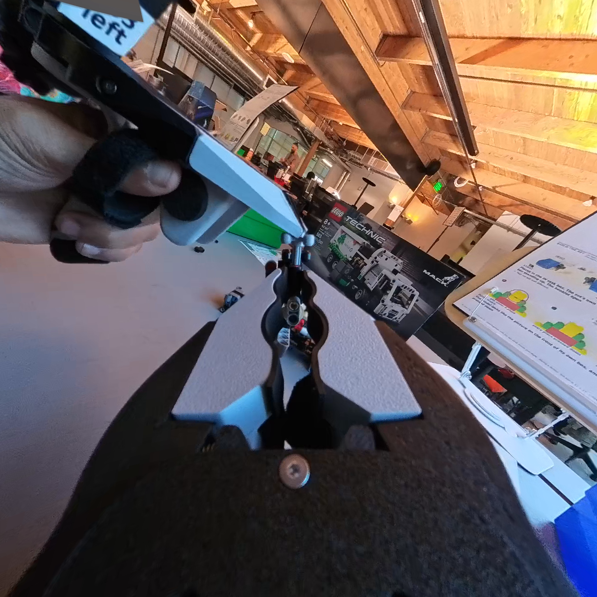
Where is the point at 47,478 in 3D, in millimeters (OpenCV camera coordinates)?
(-118, 85, 118)

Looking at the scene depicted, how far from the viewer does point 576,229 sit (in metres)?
0.489

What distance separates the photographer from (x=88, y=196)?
11.7 cm

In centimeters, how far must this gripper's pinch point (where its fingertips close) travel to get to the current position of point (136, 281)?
20.7

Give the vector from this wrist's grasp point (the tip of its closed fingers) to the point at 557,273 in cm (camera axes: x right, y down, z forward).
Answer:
(46.9, -2.9, 29.9)

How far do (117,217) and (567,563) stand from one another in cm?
48.8

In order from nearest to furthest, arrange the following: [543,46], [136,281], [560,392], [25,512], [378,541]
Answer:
[378,541], [25,512], [136,281], [560,392], [543,46]

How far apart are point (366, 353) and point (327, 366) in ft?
0.047

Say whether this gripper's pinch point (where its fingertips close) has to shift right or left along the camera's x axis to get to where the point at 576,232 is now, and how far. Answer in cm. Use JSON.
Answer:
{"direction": "right", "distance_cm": 53.9}

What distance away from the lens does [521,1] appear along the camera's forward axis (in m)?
2.502

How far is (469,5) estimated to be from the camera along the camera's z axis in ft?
9.246

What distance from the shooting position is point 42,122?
4.35 inches

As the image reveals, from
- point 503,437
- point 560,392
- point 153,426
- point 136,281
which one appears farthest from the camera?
point 503,437

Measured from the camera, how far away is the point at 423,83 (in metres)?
4.423

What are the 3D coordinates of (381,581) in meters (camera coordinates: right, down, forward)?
(0.012, 0.042, 0.037)

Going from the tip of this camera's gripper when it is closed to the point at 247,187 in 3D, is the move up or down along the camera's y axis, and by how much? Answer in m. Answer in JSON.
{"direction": "up", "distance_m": 0.040}

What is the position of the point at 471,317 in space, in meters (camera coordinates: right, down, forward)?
(0.311, 0.034, 0.451)

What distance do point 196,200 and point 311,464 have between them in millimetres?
130

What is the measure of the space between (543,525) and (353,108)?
579.8 cm

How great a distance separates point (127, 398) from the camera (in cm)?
16.6

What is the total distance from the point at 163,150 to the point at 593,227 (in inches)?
28.66

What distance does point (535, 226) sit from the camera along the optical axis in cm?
276.0

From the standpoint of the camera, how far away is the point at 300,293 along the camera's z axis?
0.141m

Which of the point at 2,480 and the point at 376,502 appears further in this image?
the point at 2,480

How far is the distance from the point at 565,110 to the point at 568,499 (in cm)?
513.2

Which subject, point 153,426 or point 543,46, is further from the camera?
point 543,46

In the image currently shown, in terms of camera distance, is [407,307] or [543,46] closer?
[407,307]
